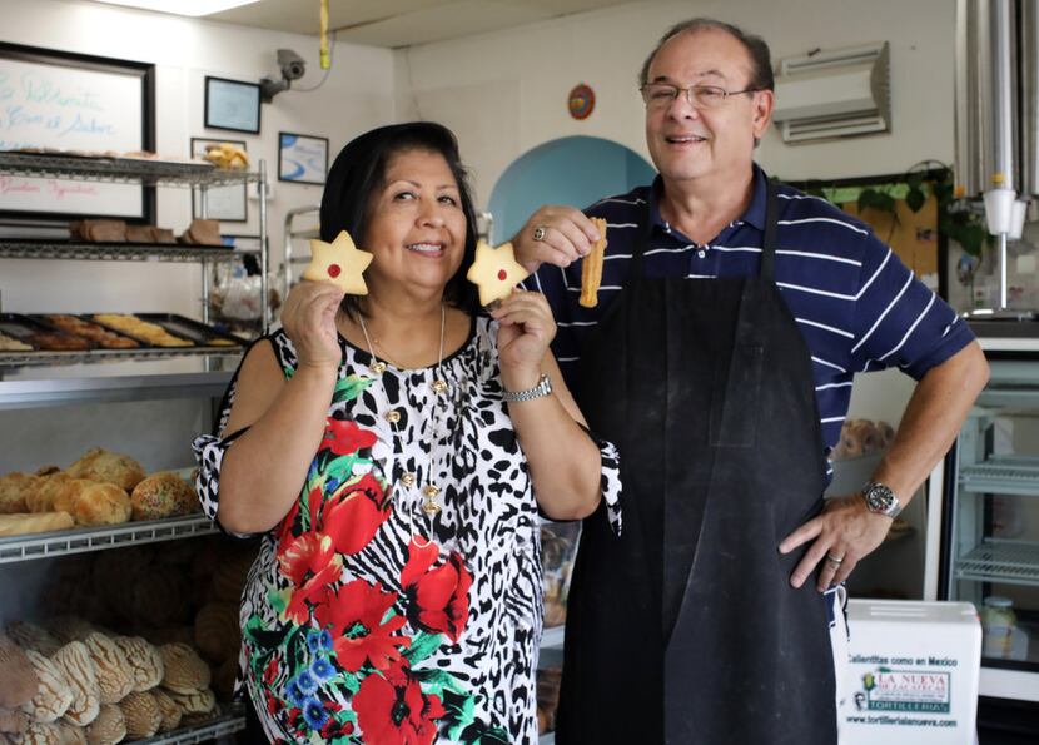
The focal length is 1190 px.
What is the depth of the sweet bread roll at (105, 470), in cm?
222.9
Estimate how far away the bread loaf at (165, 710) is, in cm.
215.0
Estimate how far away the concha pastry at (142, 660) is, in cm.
214.6
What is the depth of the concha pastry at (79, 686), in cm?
204.7
